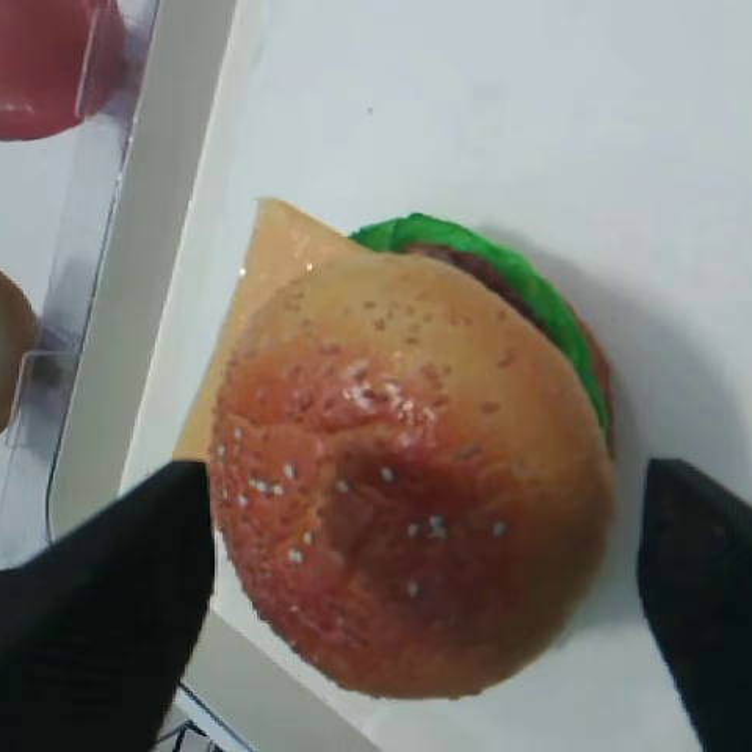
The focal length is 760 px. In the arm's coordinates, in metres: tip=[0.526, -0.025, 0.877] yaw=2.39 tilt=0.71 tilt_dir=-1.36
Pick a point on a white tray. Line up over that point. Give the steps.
White tray: at (702, 163)
Spot straight below the gripper: (448, 501)
Error right in the image ~ 0.019 m
Error up in the image ~ 0.070 m
Image right, in the arm's axes = (cos(yaw), sin(yaw)) = (cos(2.39), sin(2.39)) = (-0.731, 0.683)
Image up, in the arm's axes = (-sin(yaw), cos(yaw)) = (-0.683, -0.731)
Move = error right * image right + error up * image up = 0.019 * (-0.731, 0.683) + 0.070 * (-0.683, -0.731) = (-0.062, -0.038) m
Target = tip + move = (0.526, -0.025) + (-0.062, -0.038) = (0.464, -0.063) m
Length of the move = sqrt((-0.062)**2 + (-0.038)**2) = 0.073 m
Lined up already (within 0.02 m)? 0.073 >= 0.02, so no
